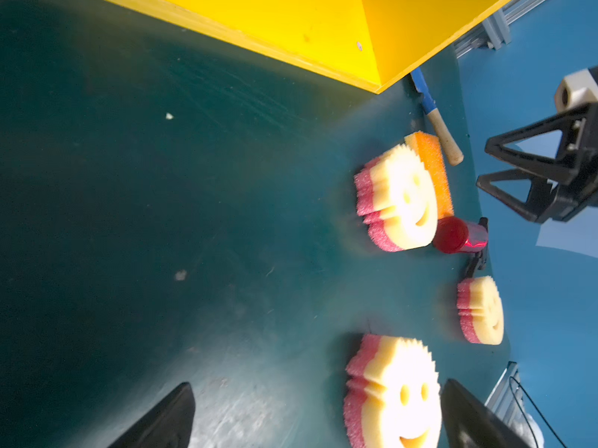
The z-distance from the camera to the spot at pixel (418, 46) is 11in.
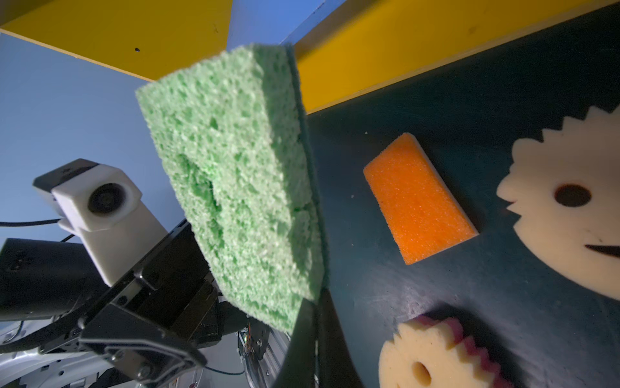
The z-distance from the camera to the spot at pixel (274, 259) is 3in.
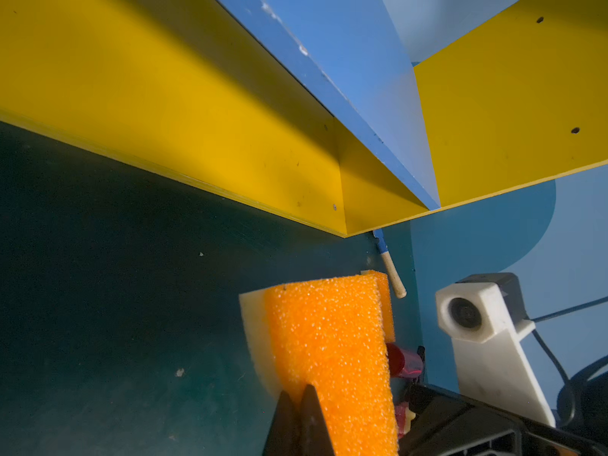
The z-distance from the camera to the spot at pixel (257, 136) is 11in.
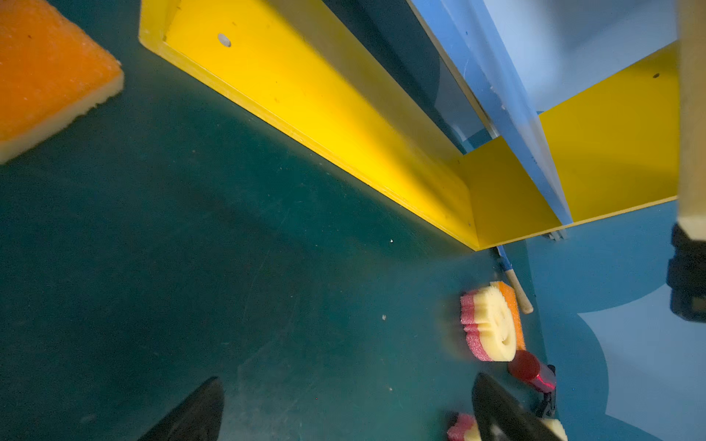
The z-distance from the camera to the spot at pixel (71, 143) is 5in.
